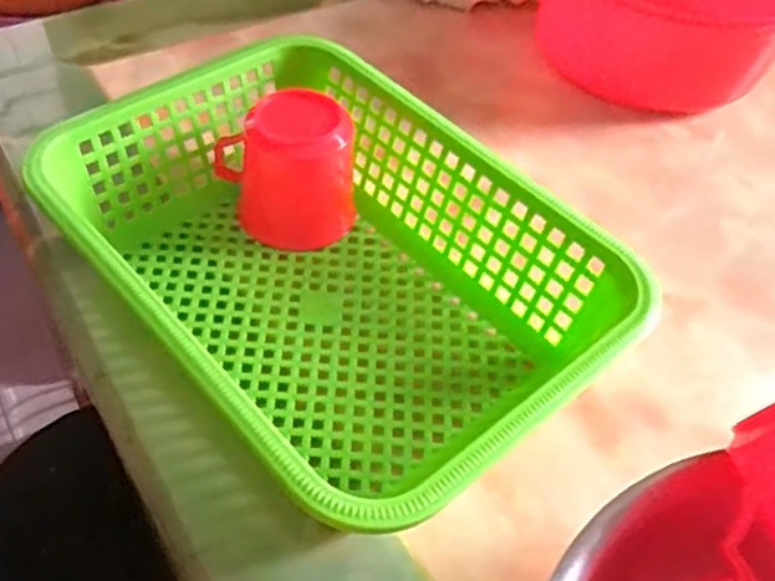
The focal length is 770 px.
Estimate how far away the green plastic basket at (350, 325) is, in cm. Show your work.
Edges: (124, 95), (466, 489)
True size ≈ 29.1 cm
Size in the image = √((466 − 124)² + (489 − 95)²) = 522 px
Depth = focal length × true size / size in the image = 770 × 29.1 / 522 = 42.9 cm
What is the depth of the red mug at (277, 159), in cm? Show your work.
Edges: (291, 87), (291, 251)
True size ≈ 10.2 cm
Size in the image = 251 − 87 = 164 px
Depth = focal length × true size / size in the image = 770 × 10.2 / 164 = 47.9 cm
